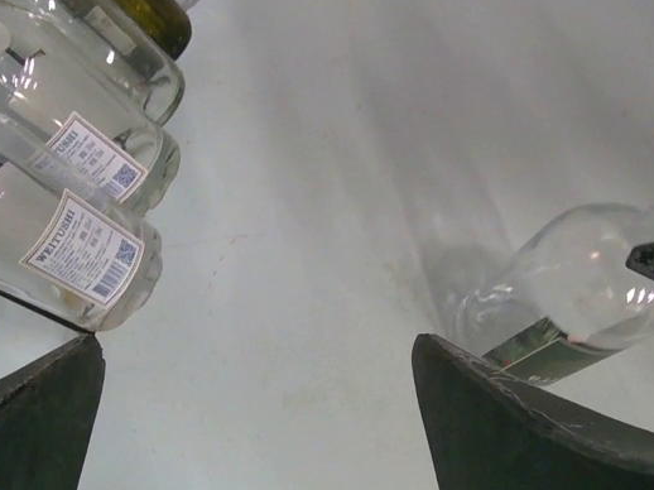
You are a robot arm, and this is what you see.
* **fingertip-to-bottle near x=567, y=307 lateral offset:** 18.9 cm to the right
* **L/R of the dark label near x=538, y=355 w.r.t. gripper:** right
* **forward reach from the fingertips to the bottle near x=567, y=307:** 11.4 cm
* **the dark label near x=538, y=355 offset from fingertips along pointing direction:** 10.9 cm
